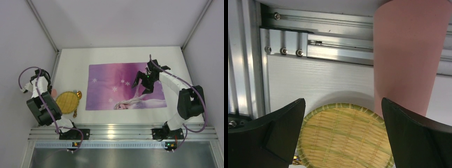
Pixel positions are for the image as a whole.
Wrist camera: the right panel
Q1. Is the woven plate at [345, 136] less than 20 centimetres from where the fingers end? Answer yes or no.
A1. Yes.

